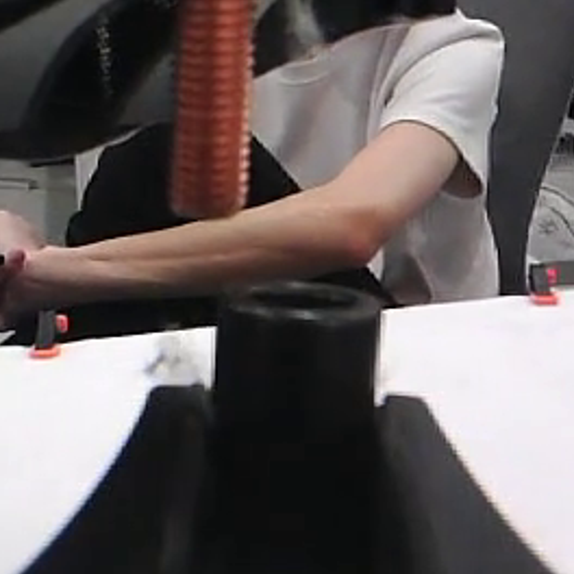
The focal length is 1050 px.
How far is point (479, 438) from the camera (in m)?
0.543
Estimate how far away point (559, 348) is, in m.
0.655
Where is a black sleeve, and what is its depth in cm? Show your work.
Pixel: (294, 366)
Edges: (212, 452), (375, 466)
Size in pixels = sqrt((375 - 212)^2 + (466 - 452)^2) = 164 px
Actual size: about 1.6 cm
Distance from the camera = focal length * actual size / size in pixels = 1050 * 1.6 / 164 = 10.2 cm
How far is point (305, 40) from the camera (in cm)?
19.1
